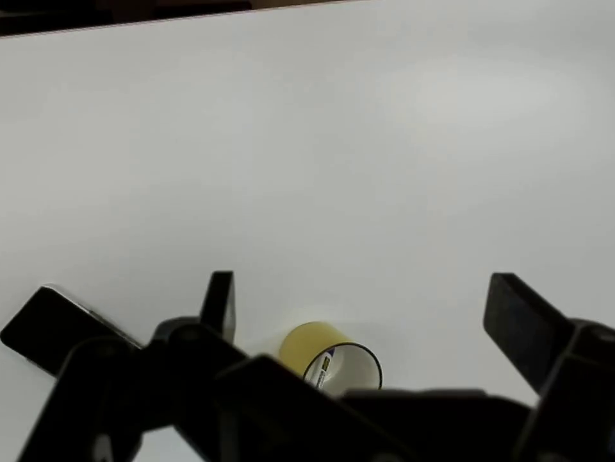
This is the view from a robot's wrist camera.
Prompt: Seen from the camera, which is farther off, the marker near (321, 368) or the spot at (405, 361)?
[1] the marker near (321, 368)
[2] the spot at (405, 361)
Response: [2] the spot at (405, 361)

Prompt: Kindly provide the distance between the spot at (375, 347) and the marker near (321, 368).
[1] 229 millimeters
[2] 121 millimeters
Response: [2] 121 millimeters

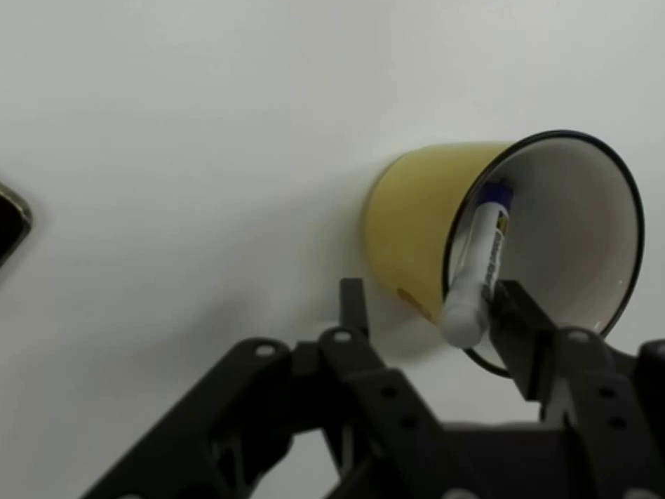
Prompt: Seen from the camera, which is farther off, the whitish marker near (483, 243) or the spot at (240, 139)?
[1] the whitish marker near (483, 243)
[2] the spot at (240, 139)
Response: [2] the spot at (240, 139)

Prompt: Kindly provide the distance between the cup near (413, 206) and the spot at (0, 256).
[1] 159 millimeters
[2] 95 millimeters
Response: [1] 159 millimeters

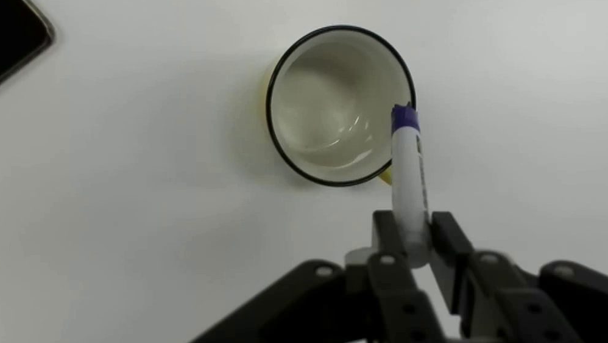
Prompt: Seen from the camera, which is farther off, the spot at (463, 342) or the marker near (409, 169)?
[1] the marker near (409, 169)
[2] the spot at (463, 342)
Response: [1] the marker near (409, 169)

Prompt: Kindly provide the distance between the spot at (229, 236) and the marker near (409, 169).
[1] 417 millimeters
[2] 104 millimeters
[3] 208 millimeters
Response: [3] 208 millimeters

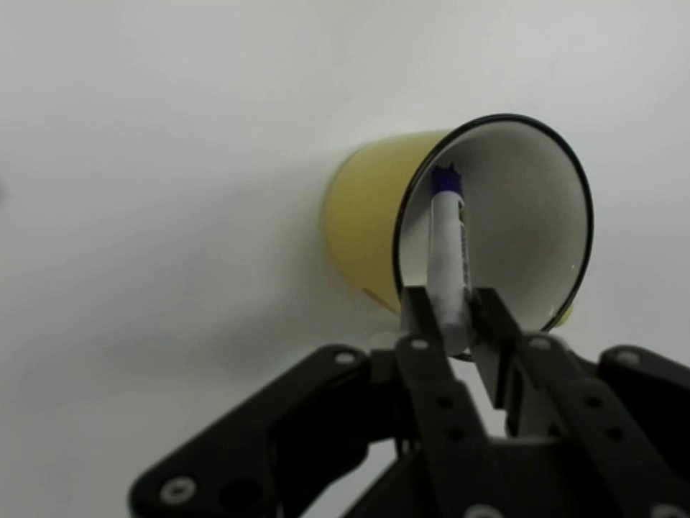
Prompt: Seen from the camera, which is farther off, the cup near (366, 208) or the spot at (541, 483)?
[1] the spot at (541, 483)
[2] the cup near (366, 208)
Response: [2] the cup near (366, 208)

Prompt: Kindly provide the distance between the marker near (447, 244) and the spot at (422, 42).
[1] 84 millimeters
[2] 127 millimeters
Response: [2] 127 millimeters

